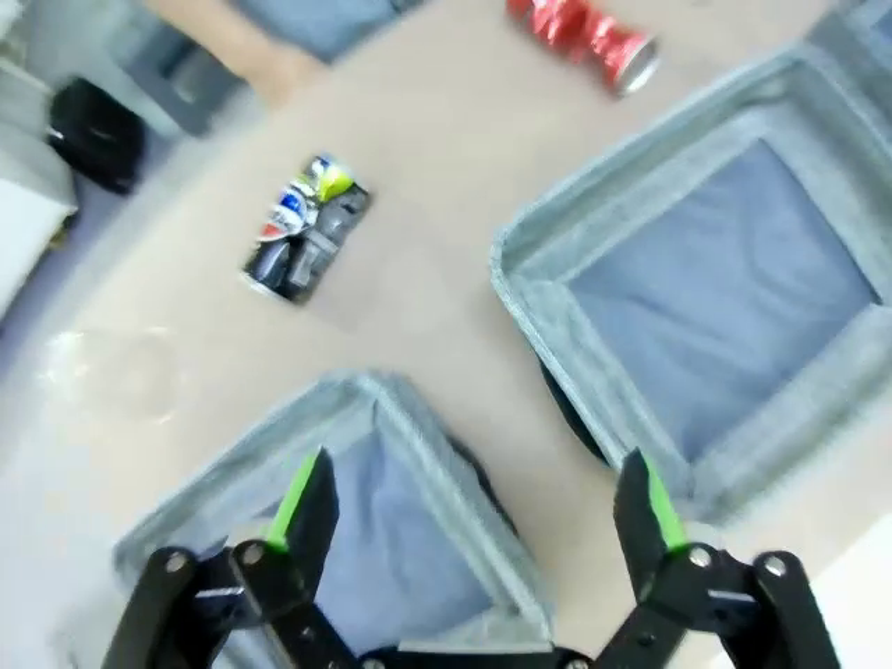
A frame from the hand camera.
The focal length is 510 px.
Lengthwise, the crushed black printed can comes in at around 4.0 in.
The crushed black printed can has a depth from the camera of 13.7 in.
